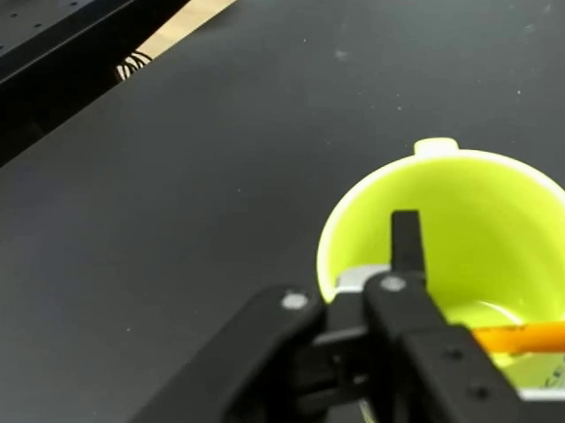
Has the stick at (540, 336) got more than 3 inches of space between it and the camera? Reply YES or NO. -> YES.
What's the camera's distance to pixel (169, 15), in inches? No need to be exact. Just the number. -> 21
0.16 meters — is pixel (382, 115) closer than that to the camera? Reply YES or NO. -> NO.
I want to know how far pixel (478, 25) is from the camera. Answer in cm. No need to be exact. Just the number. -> 43
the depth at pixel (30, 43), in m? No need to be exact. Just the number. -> 0.47
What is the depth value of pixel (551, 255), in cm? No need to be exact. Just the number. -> 22
